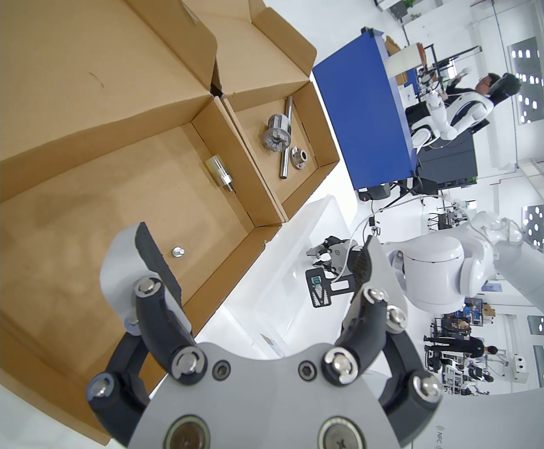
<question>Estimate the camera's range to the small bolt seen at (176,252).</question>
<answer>About 258 mm.</answer>
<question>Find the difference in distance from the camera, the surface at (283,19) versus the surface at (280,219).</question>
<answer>About 93 mm.</answer>
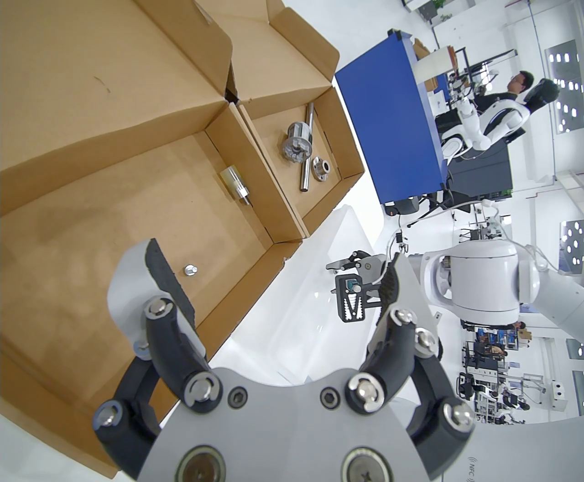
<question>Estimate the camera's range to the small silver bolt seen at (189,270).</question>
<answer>About 258 mm.</answer>
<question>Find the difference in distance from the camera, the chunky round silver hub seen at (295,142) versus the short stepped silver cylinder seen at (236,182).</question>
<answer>About 85 mm.</answer>
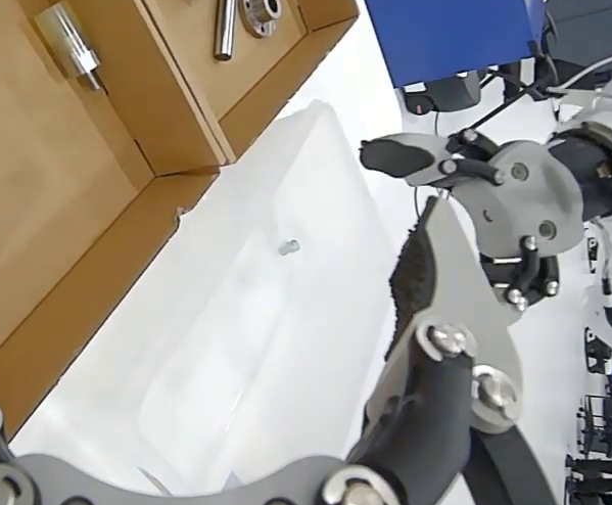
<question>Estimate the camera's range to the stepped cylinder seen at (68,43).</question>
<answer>About 267 mm.</answer>
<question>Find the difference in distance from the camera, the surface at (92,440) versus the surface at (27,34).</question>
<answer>About 45 mm.</answer>
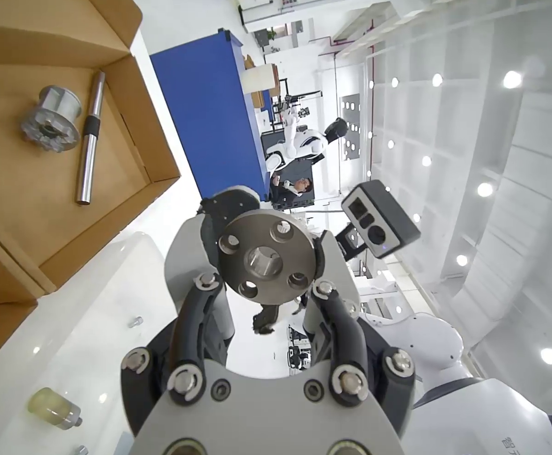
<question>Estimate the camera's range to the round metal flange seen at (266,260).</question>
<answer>About 131 mm.</answer>
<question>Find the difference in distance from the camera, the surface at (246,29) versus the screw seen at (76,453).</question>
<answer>About 5523 mm.</answer>
